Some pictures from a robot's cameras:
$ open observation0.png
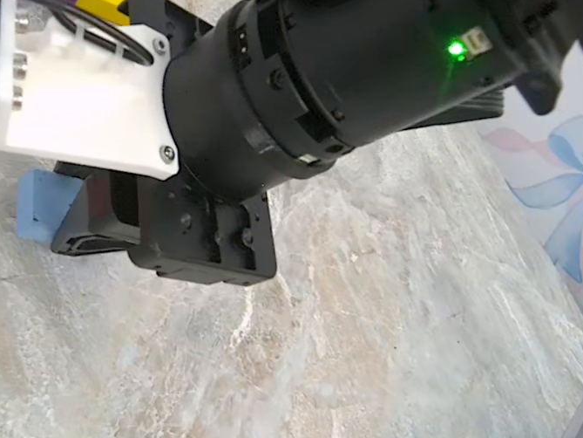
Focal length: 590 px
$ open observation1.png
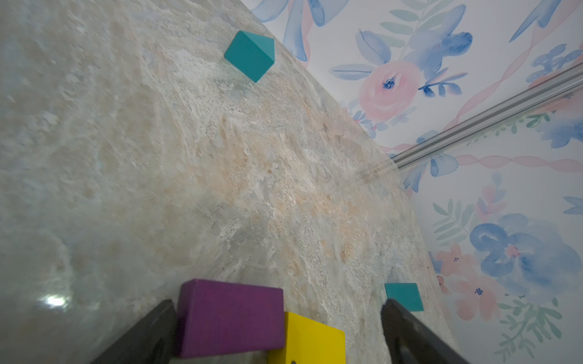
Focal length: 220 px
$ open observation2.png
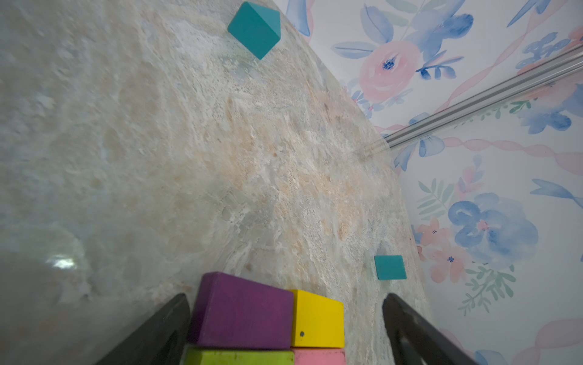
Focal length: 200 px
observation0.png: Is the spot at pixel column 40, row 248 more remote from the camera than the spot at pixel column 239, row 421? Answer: no
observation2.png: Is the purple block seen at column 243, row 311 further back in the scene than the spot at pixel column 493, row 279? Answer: no
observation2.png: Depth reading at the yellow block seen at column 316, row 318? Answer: approx. 14.5 centimetres
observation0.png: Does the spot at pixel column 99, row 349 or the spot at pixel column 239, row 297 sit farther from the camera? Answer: the spot at pixel column 239, row 297
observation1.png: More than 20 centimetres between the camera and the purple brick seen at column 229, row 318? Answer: no
